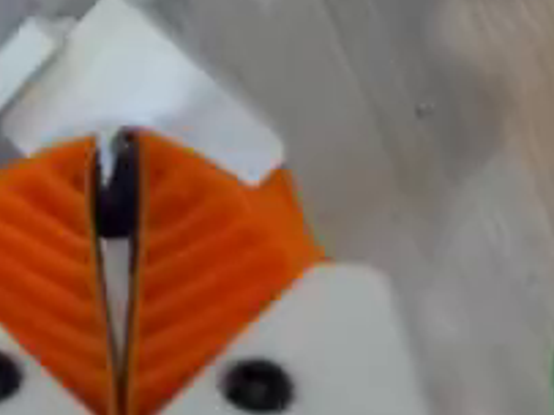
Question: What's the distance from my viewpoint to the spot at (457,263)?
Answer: ~403 mm

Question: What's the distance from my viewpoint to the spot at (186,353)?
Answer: ~123 mm

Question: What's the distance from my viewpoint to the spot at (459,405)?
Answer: ~420 mm

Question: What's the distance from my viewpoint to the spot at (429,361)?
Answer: ~415 mm

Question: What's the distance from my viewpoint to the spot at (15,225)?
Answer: ~144 mm

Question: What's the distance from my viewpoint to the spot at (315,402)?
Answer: ~118 mm

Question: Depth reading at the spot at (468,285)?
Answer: ~405 mm

